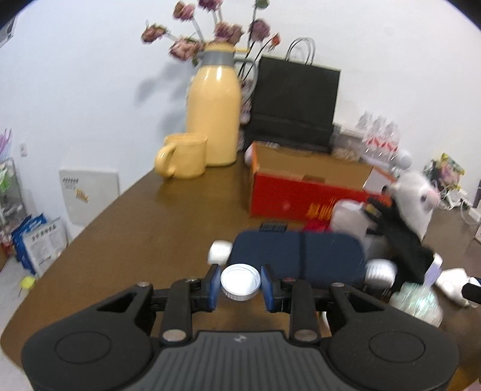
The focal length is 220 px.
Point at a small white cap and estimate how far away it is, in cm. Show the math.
Pixel: (240, 281)
Opposite edges: (240, 263), (240, 301)
Span in pixels = 301 - 263 = 38 px
Actual span ≈ 2.5 cm
Depth = focal length * actual span / span in pixels = 220 * 2.5 / 38 = 14.5 cm
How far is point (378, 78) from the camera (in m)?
0.593
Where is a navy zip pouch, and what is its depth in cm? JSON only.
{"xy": [300, 255], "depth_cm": 20.9}
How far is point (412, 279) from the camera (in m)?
0.173
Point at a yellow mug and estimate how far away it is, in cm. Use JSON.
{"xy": [185, 159], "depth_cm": 43.5}
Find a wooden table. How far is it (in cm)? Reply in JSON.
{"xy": [156, 228], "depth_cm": 28.8}
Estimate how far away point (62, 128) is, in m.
0.767
